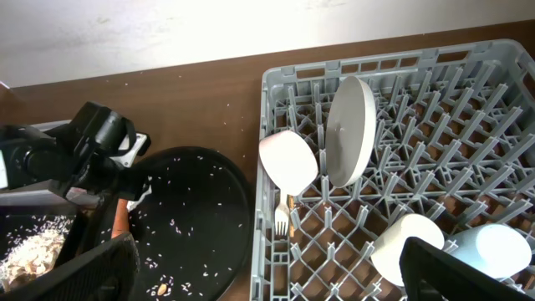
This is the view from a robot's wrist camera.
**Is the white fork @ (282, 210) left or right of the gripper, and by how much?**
Just about 30 millimeters to the right.

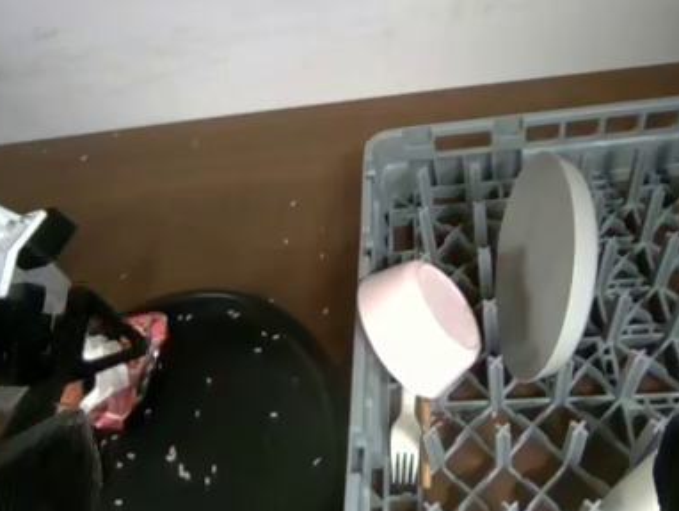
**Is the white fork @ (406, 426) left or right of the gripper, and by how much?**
Just about 31 millimeters to the right.

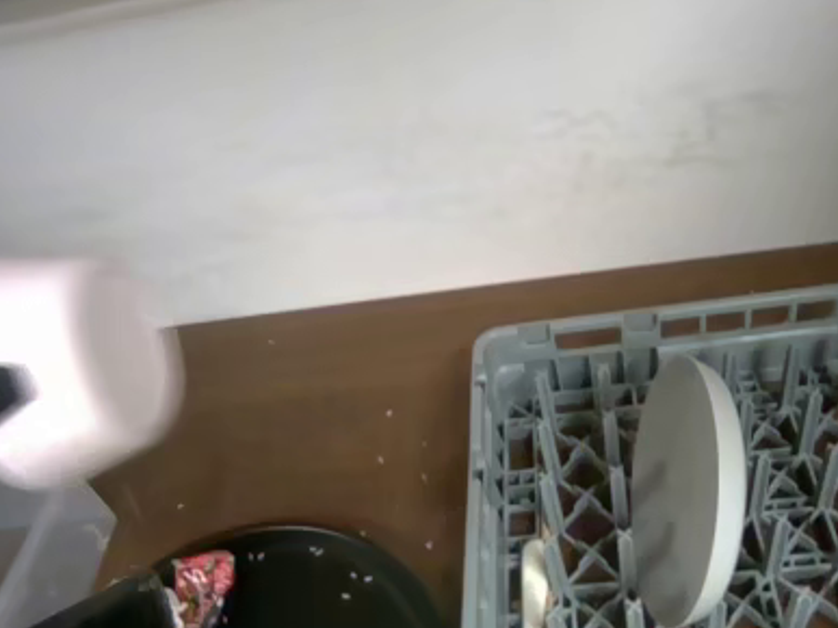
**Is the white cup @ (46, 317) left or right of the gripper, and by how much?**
Just about 193 millimeters to the left.

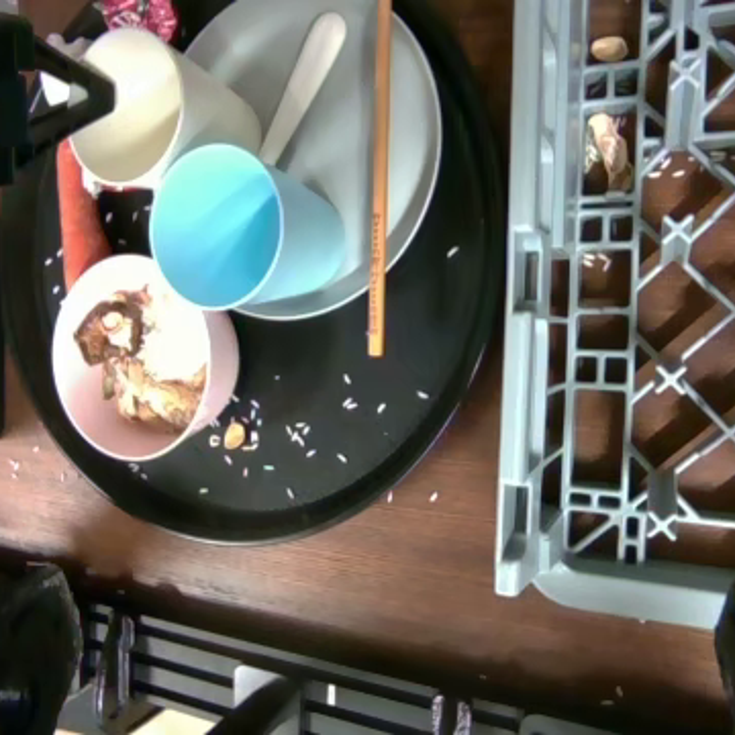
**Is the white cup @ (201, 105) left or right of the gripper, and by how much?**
Just about 97 millimeters to the left.

